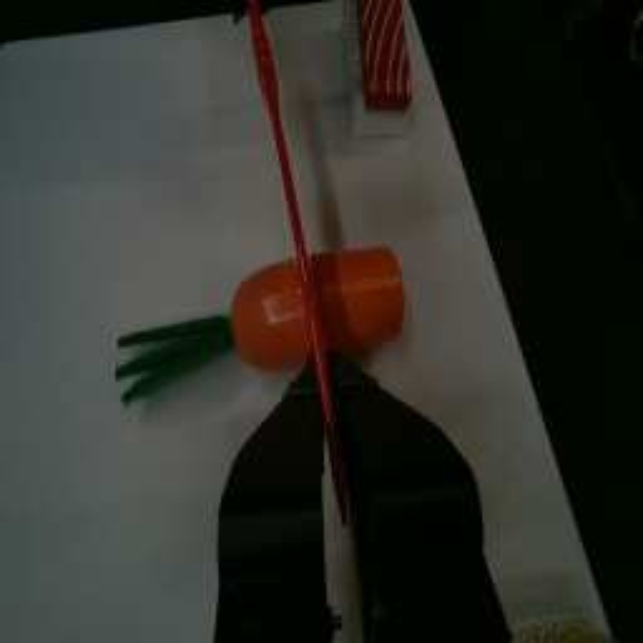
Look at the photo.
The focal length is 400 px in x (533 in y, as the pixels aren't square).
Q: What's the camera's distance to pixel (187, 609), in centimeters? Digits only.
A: 16.5
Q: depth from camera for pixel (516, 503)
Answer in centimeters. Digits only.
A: 18.3
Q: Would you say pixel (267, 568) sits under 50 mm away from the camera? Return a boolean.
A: false
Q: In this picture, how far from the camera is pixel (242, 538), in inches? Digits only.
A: 2.8
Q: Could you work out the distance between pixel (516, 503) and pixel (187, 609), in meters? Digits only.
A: 0.151
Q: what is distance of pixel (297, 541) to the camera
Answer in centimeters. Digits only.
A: 7.0
